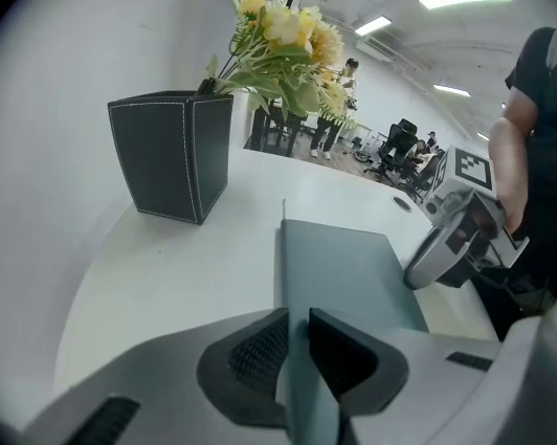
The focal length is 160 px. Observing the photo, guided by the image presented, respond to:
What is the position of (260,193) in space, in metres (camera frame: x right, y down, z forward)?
(-0.027, -0.044, 0.234)

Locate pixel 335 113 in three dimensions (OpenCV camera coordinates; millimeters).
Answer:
(71, -146, 179)

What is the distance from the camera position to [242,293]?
12.6 centimetres

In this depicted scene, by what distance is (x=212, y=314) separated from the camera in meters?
0.109

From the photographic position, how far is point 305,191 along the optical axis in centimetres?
26.5

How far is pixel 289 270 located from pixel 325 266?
0.036 meters

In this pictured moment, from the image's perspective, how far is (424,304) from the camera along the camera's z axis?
0.458 ft

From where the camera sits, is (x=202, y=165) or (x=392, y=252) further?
(x=392, y=252)

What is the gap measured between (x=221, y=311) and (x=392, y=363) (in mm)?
117

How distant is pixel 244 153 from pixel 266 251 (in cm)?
25.3

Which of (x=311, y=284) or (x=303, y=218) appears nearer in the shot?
(x=311, y=284)

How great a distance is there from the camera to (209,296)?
11.8 cm

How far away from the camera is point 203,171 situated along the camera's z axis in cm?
14.2

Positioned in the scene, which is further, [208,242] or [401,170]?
[401,170]

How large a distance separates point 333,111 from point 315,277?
204 mm

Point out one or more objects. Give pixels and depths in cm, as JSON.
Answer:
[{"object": "black square pen holder", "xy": [171, 157], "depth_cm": 11.4}, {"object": "white desk", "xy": [163, 273], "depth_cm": 12.2}, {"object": "grey-green notebook", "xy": [346, 273], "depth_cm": 14.4}]

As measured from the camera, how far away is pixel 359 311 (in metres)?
0.122

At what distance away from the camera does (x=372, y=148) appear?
375.7 cm
